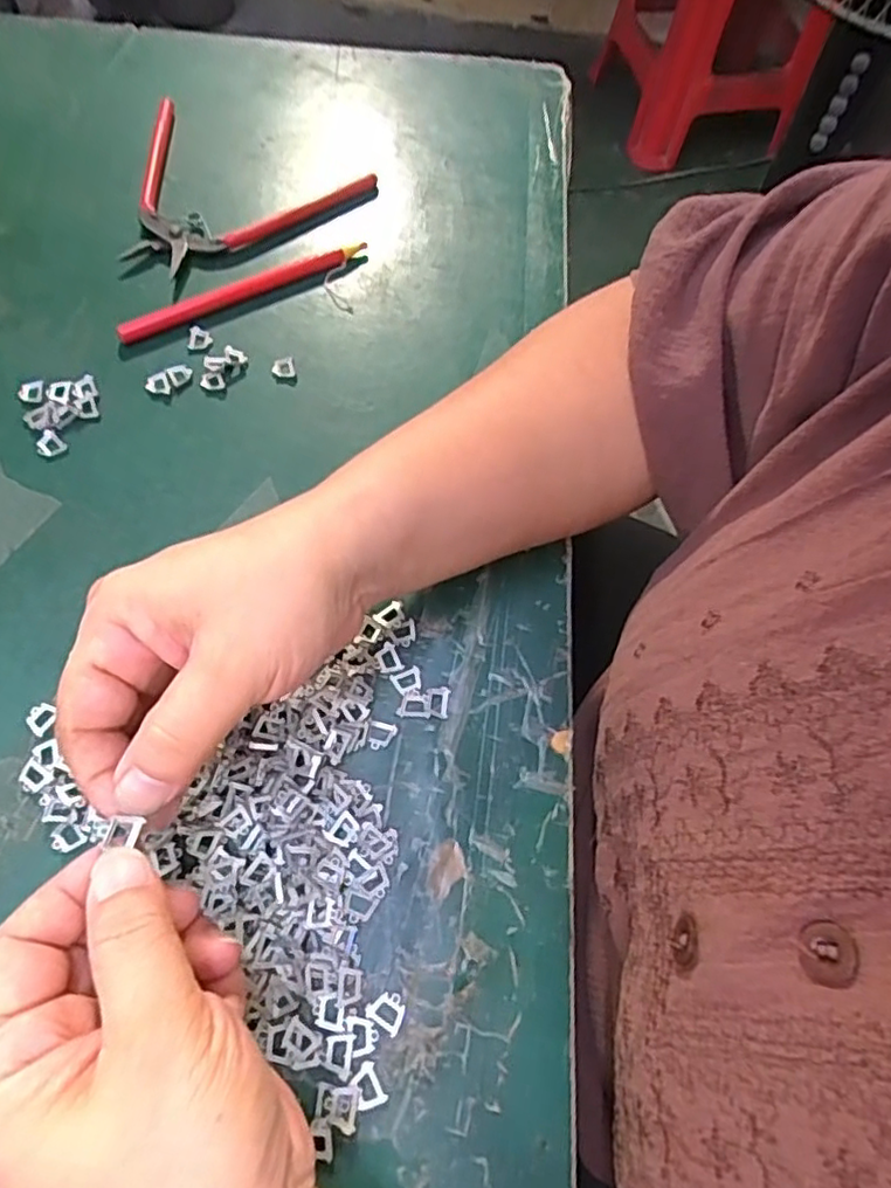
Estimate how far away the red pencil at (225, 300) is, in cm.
37.6
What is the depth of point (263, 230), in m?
0.396
